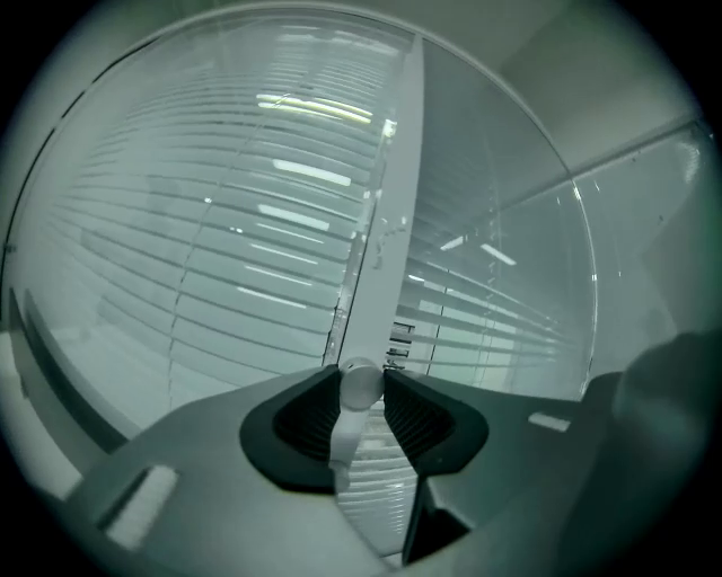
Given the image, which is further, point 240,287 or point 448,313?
point 448,313

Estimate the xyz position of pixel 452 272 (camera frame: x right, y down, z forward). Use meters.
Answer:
(0.106, -0.015, 0.181)

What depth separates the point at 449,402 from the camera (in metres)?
0.054

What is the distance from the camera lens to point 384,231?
125 millimetres

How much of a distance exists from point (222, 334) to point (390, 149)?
235 mm

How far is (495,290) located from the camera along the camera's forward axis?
0.202 meters

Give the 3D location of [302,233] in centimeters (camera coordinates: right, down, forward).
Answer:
(-5.0, -4.5, 14.2)

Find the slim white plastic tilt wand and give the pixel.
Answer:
(348, 441)

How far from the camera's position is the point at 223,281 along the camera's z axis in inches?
4.72

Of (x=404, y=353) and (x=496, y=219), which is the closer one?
(x=404, y=353)

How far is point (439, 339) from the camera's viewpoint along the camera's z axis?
170 mm

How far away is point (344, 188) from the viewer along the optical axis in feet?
0.496

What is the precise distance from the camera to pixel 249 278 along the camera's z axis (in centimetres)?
12.7

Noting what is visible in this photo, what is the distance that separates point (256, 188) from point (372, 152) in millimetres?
128

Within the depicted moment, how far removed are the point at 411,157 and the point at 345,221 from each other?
0.097 m

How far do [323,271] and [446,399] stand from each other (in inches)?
4.86

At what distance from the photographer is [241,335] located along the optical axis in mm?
123

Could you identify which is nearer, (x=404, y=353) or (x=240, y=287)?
(x=240, y=287)
